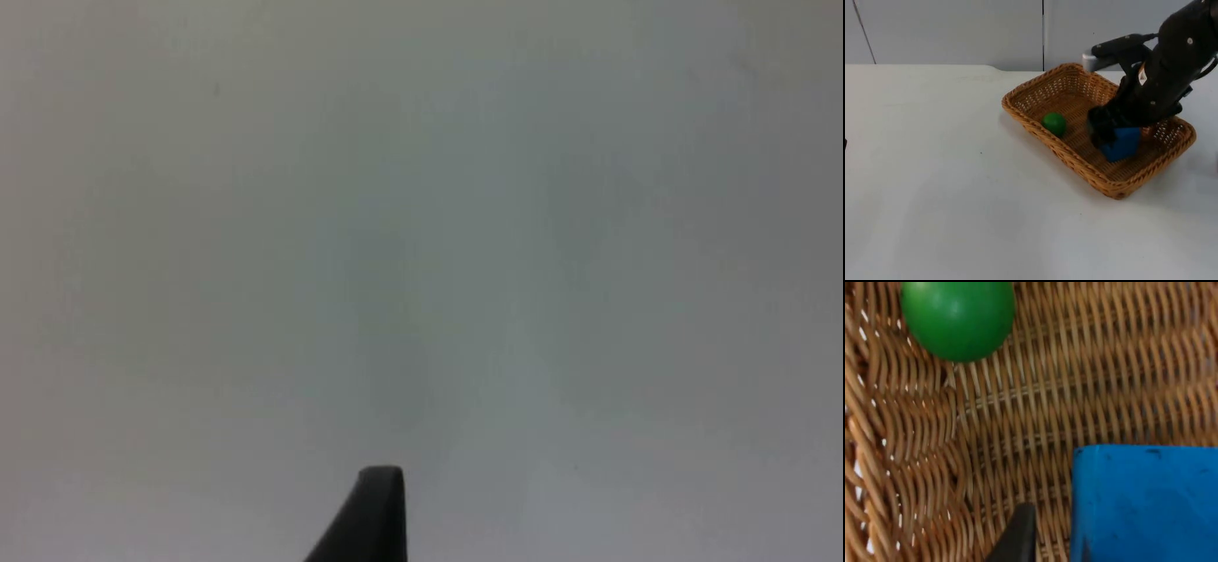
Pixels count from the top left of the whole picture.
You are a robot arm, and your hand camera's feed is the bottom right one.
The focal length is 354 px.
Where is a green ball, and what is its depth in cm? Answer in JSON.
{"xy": [959, 317], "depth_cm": 12.9}
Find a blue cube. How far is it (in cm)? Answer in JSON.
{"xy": [1144, 503], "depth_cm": 11.2}
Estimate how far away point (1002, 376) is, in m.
0.165
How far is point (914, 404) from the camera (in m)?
0.140
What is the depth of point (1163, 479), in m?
0.113
